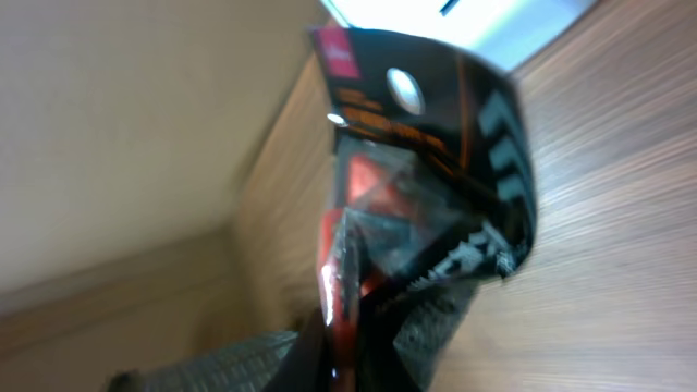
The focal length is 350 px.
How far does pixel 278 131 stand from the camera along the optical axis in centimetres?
49.8

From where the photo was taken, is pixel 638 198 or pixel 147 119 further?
pixel 147 119

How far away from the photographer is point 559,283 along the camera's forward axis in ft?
0.71

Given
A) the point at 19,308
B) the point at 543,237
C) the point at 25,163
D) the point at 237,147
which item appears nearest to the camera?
the point at 543,237

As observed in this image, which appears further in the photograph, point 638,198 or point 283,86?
point 283,86

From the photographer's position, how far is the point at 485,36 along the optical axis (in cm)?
15.5

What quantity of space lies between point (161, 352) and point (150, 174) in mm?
457

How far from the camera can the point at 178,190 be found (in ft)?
1.92

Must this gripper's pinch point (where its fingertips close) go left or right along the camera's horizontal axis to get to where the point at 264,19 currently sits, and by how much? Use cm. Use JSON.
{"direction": "left", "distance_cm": 7.2}

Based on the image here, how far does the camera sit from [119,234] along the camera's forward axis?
655mm

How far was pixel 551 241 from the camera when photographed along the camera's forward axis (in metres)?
0.21

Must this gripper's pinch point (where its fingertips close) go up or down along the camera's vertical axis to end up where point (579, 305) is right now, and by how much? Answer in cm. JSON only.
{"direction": "down", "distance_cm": 3.1}

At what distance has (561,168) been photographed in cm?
19.7

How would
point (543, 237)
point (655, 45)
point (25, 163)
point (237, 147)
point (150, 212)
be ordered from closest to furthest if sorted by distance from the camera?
point (655, 45)
point (543, 237)
point (25, 163)
point (237, 147)
point (150, 212)

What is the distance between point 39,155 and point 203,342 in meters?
0.57

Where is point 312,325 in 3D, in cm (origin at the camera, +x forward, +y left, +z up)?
(8.1, 0.8, -3.0)

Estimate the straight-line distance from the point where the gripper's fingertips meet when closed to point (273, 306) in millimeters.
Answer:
689

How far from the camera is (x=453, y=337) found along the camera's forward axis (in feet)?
1.00

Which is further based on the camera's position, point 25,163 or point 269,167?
point 269,167

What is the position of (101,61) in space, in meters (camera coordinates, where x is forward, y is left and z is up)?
(0.287, 0.200, 0.110)

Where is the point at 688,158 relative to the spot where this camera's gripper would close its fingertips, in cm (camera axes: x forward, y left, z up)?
(5.8, -15.0, 5.1)

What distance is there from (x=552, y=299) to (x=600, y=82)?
0.13 m

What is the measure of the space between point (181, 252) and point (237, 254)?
129 mm

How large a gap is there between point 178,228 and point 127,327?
0.756 ft

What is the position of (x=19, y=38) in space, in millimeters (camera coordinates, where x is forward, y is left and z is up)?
(241, 224, 108)

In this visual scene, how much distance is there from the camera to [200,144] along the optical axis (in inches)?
18.94

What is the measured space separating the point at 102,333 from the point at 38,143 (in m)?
0.54
